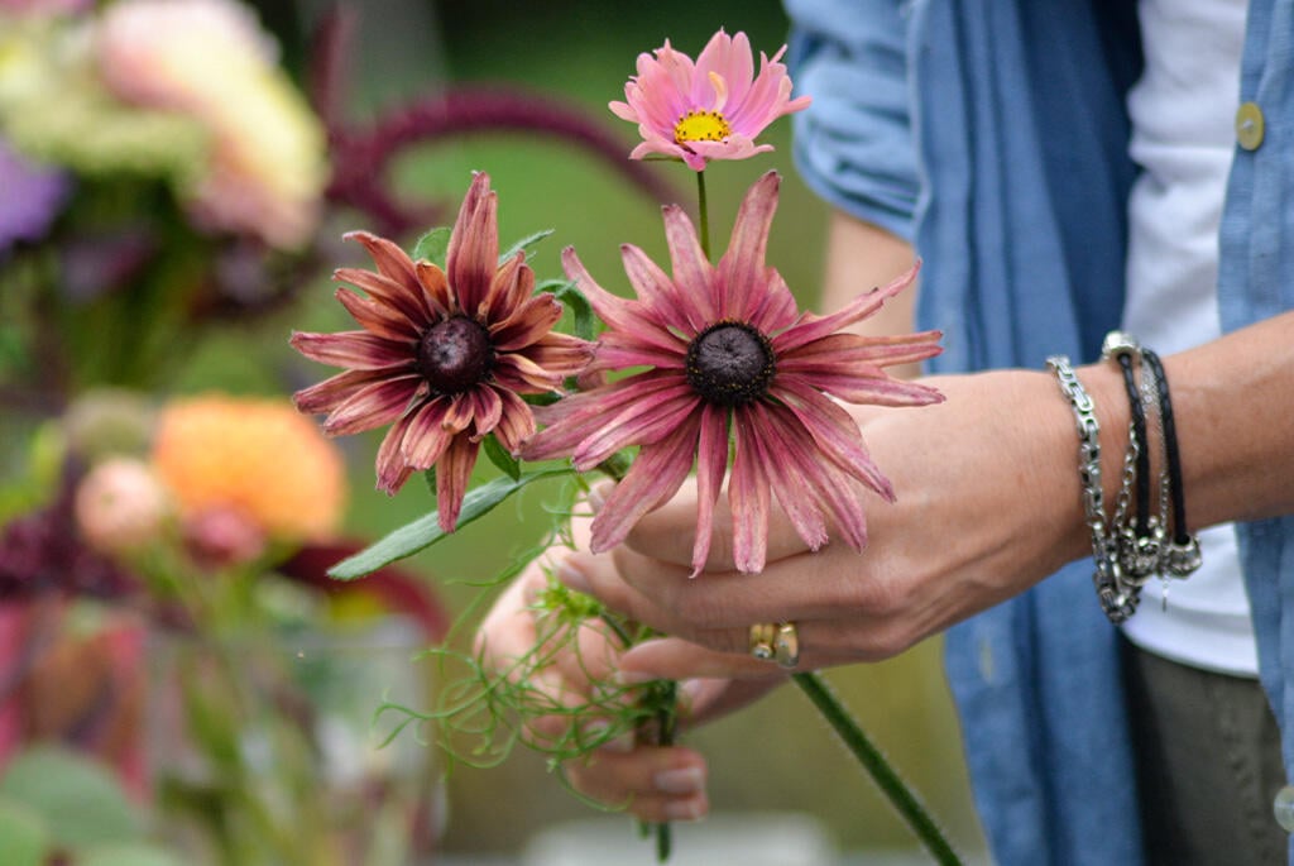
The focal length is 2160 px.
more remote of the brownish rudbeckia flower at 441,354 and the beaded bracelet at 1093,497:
The beaded bracelet.
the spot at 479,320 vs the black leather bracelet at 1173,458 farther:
The black leather bracelet at 1173,458.
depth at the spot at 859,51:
30.5 in.
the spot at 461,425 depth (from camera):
18.5 in.
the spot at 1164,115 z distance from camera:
28.3 in.
